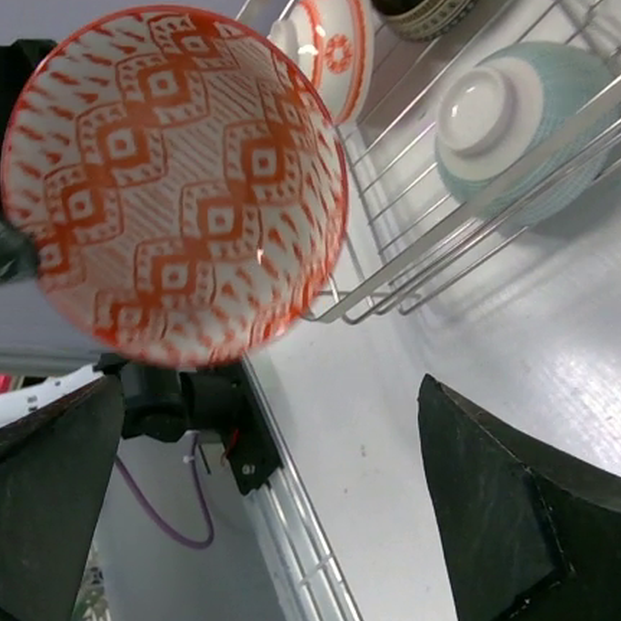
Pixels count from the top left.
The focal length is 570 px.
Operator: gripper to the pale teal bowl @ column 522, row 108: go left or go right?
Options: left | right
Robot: right
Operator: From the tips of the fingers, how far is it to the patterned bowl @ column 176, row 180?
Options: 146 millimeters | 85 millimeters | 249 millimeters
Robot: 85 millimeters
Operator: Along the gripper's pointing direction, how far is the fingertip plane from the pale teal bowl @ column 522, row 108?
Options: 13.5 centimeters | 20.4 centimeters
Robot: 20.4 centimeters
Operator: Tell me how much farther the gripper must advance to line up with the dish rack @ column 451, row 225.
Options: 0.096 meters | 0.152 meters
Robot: 0.152 meters
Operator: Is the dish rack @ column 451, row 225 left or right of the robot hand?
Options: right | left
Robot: right
